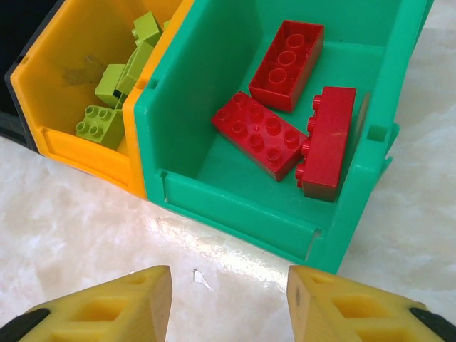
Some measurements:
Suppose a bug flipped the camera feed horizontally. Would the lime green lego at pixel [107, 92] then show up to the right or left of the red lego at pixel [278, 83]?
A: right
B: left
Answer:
A
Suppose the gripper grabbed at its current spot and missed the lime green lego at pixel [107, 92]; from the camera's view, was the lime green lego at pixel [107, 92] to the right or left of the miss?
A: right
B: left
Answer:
B
